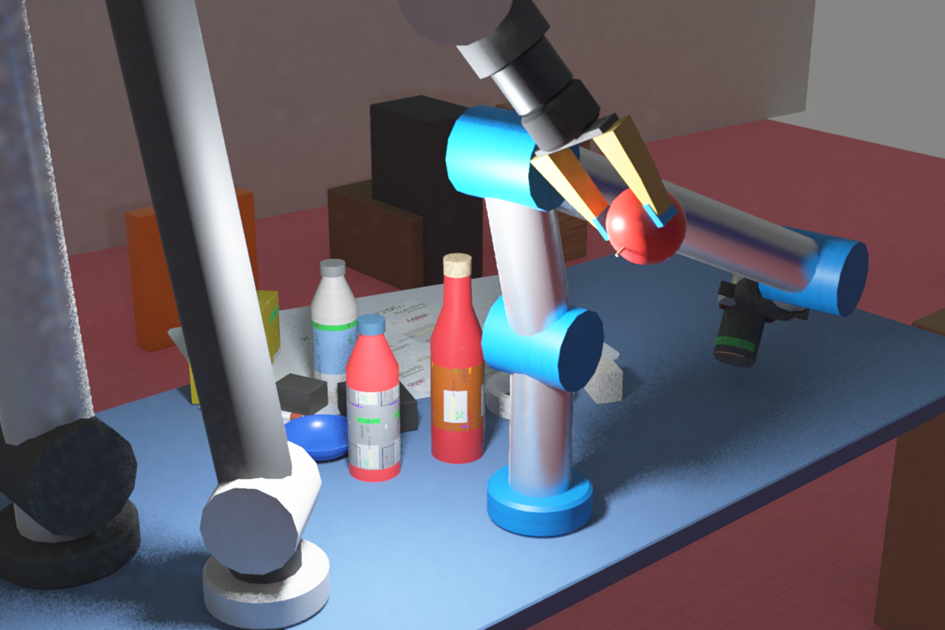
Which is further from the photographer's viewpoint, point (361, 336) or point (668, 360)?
point (668, 360)

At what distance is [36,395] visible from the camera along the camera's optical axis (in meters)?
1.26

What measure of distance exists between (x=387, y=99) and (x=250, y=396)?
4.39 m

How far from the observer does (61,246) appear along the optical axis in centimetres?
124.6

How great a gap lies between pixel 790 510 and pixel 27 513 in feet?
7.50

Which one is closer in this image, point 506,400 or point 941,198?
point 506,400

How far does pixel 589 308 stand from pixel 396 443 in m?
0.56

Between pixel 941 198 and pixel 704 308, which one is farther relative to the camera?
pixel 941 198

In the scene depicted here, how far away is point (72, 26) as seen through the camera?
4.66m

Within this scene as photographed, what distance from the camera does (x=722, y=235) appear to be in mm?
1380

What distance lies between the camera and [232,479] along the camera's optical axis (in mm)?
1219

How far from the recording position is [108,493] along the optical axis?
4.315 ft

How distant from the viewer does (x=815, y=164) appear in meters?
6.04

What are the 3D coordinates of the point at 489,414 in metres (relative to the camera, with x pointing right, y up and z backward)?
(0.020, -0.118, -1.665)

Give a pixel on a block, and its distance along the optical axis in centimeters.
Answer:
(606, 382), 168.5 centimeters

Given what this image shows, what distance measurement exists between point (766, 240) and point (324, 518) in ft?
1.75

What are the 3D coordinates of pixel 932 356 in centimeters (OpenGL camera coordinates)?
(60.2, -5.5, -183.1)

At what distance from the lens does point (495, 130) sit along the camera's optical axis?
4.041 ft
